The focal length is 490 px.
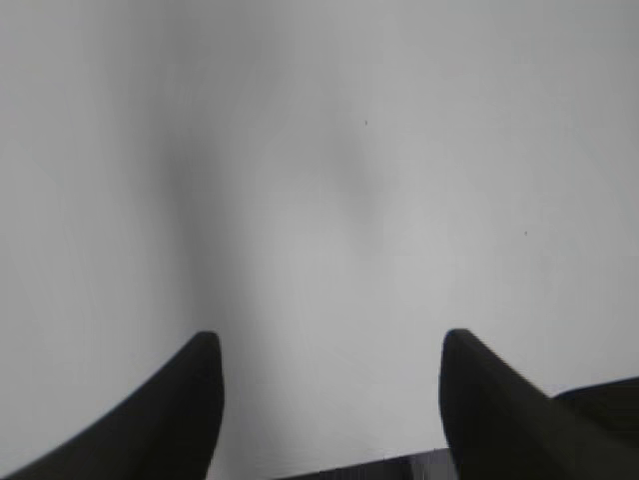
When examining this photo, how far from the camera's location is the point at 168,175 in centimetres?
30.9

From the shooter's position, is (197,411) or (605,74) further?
(605,74)

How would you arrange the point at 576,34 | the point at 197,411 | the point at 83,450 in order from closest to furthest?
the point at 83,450 < the point at 197,411 < the point at 576,34

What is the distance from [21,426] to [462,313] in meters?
0.301

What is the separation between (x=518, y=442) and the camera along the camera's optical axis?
0.079m

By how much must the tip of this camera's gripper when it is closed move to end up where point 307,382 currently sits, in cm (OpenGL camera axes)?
(-1.1, -7.2, -20.3)

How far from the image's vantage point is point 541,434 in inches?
3.03

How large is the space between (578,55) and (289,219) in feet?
0.650

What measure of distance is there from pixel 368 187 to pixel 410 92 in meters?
0.063

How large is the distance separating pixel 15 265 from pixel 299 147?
0.636 ft

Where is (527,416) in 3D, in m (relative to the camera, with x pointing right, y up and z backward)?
(0.034, -0.032, -0.082)

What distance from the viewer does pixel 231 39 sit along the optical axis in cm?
30.3

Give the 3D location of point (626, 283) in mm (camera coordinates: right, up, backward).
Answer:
(191, -37, -308)

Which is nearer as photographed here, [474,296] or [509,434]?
[509,434]

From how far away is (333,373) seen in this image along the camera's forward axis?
12.67 inches

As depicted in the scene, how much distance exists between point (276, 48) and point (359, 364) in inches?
8.14

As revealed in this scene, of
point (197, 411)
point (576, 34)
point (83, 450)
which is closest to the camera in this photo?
point (83, 450)

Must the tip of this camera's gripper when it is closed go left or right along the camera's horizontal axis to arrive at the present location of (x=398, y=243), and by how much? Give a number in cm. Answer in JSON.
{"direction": "right", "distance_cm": 4.9}

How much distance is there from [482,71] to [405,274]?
13.3 centimetres

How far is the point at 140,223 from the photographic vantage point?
31.1 centimetres

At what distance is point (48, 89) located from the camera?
1.006ft

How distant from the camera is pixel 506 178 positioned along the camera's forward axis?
30.6 centimetres

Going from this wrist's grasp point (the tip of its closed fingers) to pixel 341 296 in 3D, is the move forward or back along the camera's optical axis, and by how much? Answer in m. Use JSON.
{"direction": "forward", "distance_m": 0.197}

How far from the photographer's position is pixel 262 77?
305 mm

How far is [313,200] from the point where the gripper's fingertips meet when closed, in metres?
0.196

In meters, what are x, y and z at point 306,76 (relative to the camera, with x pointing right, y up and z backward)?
(-0.008, 0.091, -0.304)

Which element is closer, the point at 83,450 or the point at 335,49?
the point at 83,450
